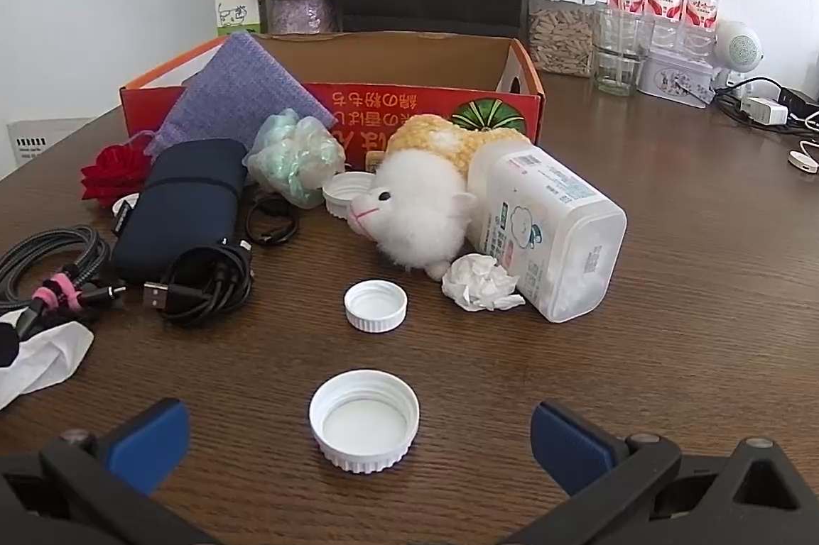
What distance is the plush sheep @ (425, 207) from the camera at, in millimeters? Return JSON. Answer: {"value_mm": 268}
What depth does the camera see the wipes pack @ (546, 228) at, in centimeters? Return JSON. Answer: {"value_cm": 23.1}
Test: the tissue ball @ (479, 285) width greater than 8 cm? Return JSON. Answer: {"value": false}
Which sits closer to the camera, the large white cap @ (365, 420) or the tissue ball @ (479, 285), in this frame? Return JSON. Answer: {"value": "large white cap"}
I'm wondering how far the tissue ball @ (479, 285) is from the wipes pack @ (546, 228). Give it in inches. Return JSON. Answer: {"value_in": 1.8}
